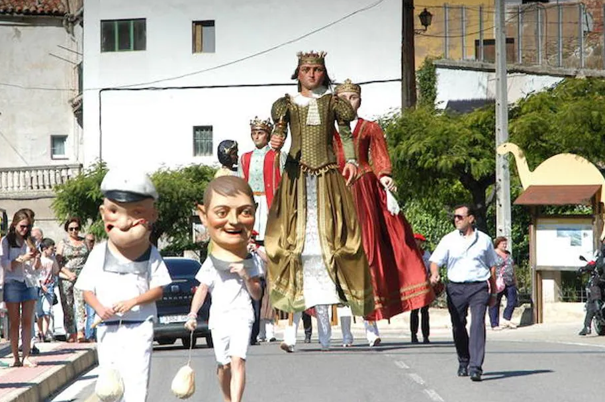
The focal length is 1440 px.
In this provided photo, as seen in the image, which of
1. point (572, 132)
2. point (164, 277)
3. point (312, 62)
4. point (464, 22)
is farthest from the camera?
point (464, 22)

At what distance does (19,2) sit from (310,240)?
4712cm

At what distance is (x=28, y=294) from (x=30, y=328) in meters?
0.41

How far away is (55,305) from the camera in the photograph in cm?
2308

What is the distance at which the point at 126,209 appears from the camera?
9567 mm

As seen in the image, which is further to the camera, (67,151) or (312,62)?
(67,151)

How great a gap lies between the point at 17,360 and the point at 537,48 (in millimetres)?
33934

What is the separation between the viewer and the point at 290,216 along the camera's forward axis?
1428cm

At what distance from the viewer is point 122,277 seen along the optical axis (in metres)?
9.59

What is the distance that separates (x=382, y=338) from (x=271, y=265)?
1072cm

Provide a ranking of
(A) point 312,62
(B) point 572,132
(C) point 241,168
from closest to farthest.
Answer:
(A) point 312,62
(C) point 241,168
(B) point 572,132

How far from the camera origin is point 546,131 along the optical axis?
34.3 metres

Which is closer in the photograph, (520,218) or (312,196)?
(312,196)

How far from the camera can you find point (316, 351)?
18.5 m

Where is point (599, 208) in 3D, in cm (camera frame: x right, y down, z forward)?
(576, 15, 2813)

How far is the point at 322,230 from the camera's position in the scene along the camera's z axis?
14.2 metres

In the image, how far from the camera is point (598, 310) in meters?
22.6

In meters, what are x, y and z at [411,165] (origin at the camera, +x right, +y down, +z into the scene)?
(2.81, -0.92, 37.20)

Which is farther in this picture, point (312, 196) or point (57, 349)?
point (57, 349)

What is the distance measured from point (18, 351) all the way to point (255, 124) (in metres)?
4.00

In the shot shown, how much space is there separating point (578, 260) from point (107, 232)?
19620 mm

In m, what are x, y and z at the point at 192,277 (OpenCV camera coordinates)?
(-1.72, 1.19, 22.50)

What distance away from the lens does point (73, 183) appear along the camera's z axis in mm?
49278
